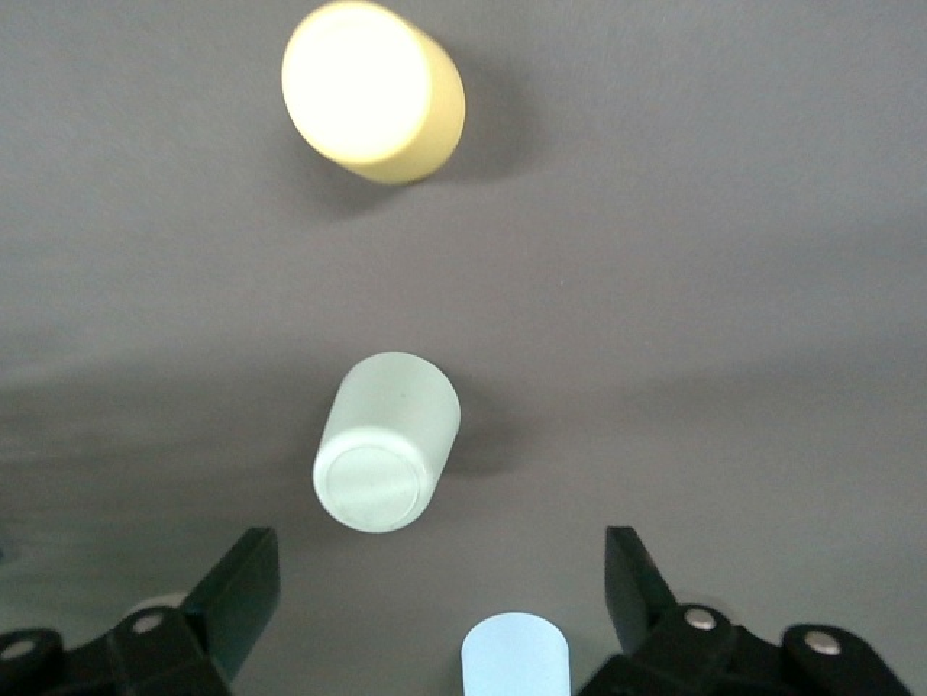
<question>Is the breadth of the grey-green cup smaller than 15 cm? Reply YES or NO.</question>
<answer>YES.</answer>
<question>How far from the camera would you say the grey-green cup is (cm)? Digits only.</question>
<answer>24.9</answer>
